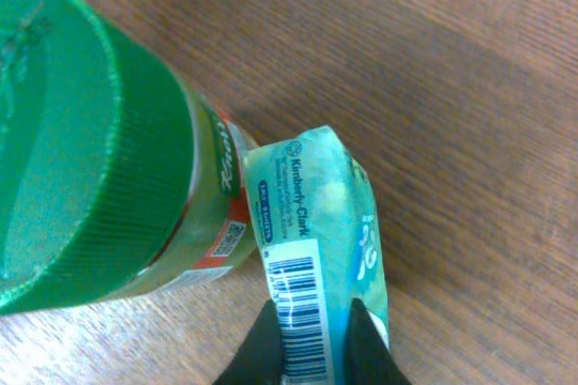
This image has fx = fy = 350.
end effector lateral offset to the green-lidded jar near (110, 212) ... 3 centimeters left
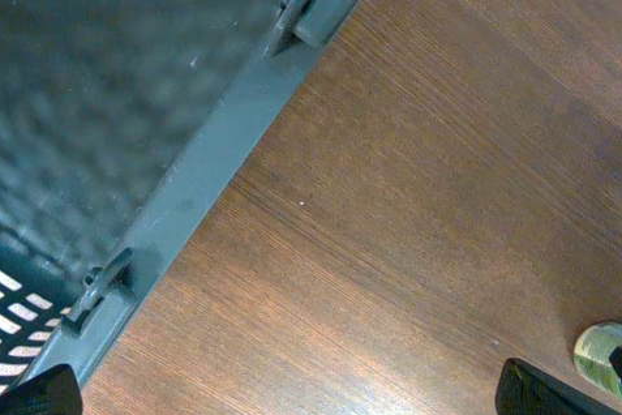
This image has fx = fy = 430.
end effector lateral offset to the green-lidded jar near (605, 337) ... 31 centimeters right
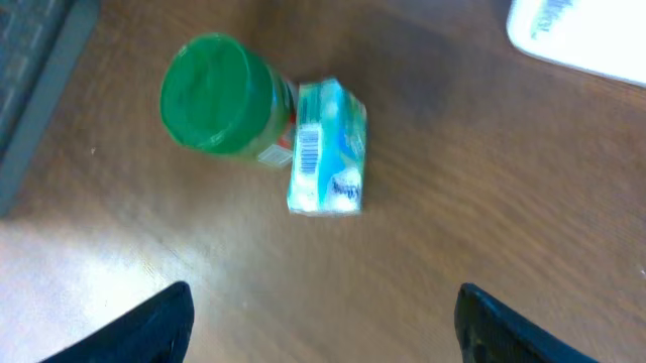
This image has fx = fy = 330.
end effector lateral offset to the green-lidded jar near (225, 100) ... 5 centimeters left
